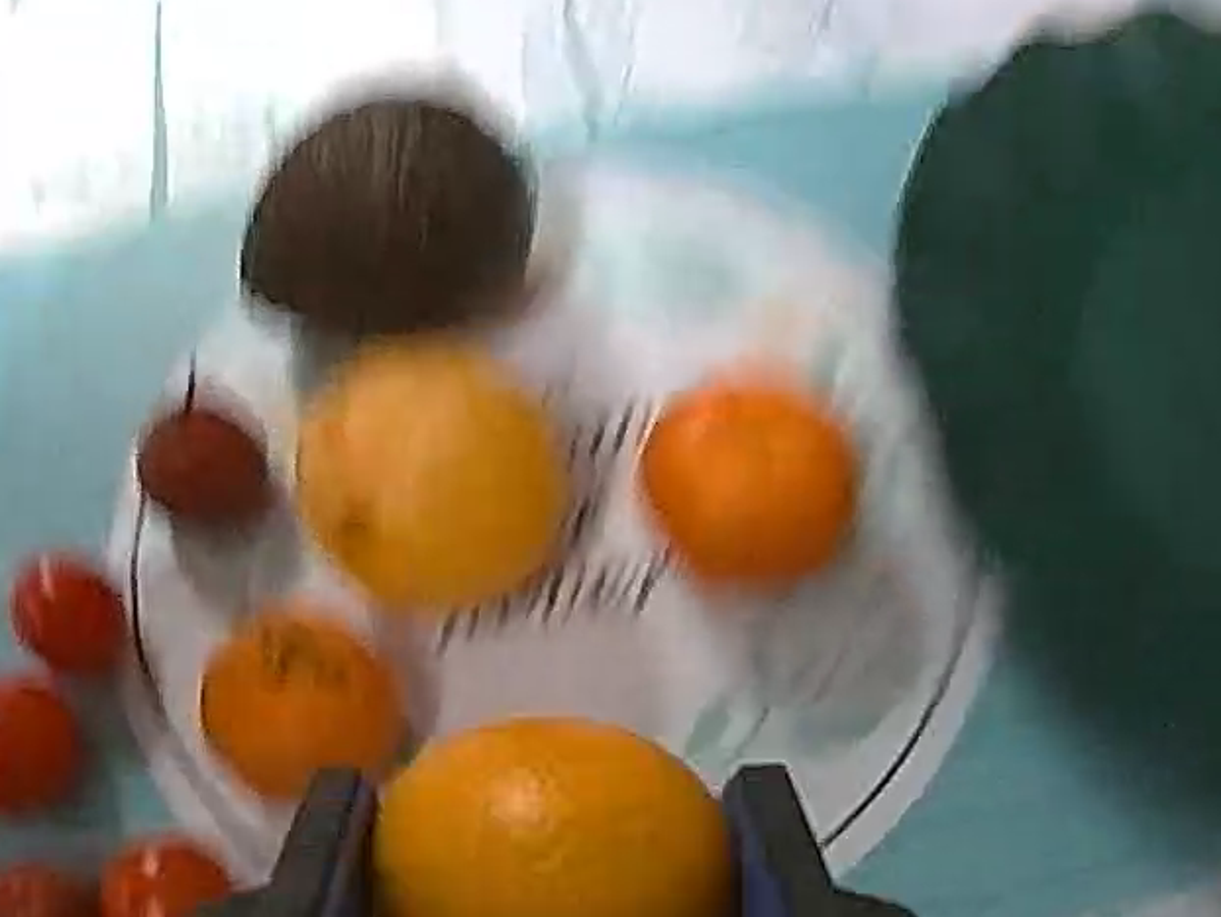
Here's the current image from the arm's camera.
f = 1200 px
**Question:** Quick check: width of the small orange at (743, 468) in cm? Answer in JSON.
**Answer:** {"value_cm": 4.2}

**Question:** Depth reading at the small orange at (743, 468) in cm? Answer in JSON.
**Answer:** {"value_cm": 22.6}

